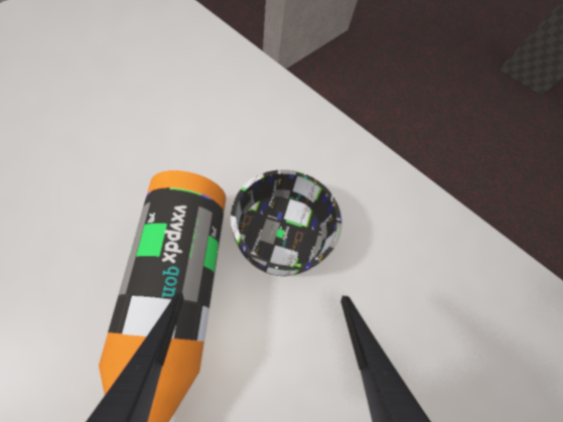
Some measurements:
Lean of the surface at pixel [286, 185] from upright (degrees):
6 deg
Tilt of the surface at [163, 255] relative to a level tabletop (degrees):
3 deg
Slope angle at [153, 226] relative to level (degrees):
19 deg
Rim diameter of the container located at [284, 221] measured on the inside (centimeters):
8.2 cm
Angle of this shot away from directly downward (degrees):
29 deg
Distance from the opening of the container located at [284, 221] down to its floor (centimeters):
3.2 cm
